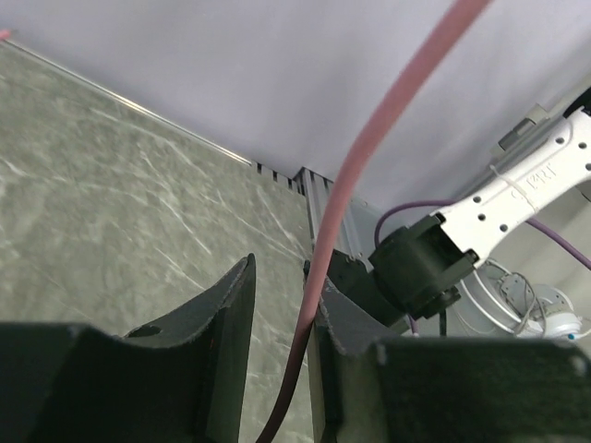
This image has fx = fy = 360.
Along the viewing direction, how far away is the point at <390, 136>? 0.613 metres
Along the viewing direction, how far away is the point at <334, 32>? 0.495 metres
Along the viewing direction, how far away is the point at <367, 286>? 0.395 metres
Along the viewing direction, how far away is the point at <537, 114>? 0.614 metres
